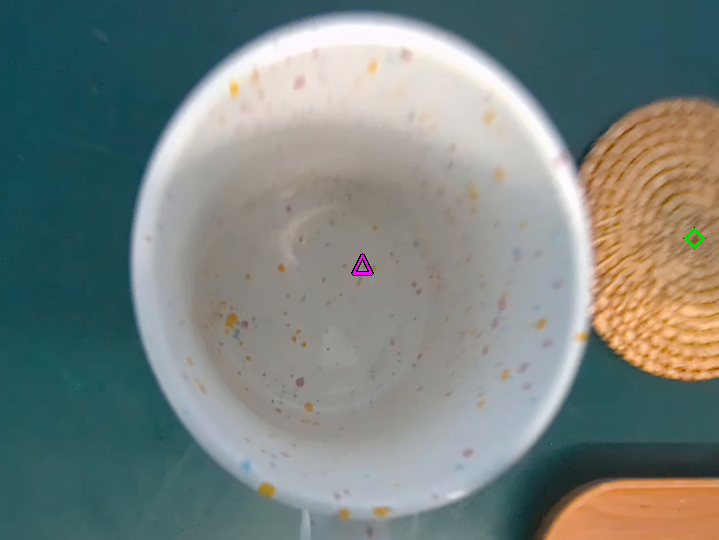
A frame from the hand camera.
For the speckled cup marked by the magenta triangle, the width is 8.0 centimetres.
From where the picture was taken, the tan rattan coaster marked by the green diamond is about 21.8 centimetres away.
